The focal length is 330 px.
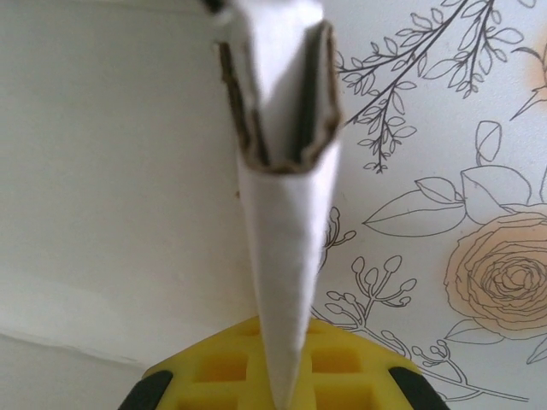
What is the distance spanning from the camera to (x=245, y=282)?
0.109 metres

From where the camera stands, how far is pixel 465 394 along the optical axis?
10.8 centimetres

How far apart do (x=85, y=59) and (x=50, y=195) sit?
47mm

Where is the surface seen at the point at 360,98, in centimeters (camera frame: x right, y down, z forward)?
(2.1, -2.6, 8.2)

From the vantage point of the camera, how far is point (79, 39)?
89 millimetres

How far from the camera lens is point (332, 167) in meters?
0.089

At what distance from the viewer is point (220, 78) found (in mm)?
88

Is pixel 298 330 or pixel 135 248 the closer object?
pixel 298 330

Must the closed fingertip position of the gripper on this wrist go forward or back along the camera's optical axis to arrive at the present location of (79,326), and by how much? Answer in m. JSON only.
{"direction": "forward", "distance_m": 0.035}

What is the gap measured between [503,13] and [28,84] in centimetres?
12.3

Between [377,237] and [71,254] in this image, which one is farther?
[71,254]

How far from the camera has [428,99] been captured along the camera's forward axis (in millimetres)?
79

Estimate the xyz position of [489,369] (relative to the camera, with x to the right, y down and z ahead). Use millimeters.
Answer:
(67, 52, 103)

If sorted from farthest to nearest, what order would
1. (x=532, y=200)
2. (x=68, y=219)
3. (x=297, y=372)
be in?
(x=68, y=219) → (x=532, y=200) → (x=297, y=372)

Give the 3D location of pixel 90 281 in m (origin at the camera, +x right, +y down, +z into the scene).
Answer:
(-0.067, 0.028, 0.119)

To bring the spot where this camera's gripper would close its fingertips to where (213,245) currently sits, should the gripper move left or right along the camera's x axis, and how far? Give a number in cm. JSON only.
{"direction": "left", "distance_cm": 2.1}

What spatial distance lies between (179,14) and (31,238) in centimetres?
9.2

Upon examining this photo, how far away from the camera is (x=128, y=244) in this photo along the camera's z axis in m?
0.112

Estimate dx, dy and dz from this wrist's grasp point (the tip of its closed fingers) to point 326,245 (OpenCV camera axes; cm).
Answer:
(1.3, -2.4, 0.5)

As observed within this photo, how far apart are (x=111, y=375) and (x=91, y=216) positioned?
7.1 centimetres

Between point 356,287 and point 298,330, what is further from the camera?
point 356,287

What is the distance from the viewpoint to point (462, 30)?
2.85 inches

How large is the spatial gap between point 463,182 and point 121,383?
0.477 feet

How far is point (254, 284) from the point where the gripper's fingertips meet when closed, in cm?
1.5

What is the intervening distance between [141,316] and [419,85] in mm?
116

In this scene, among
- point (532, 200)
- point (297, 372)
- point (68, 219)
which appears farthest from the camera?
point (68, 219)

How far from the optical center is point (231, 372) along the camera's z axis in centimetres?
7.3
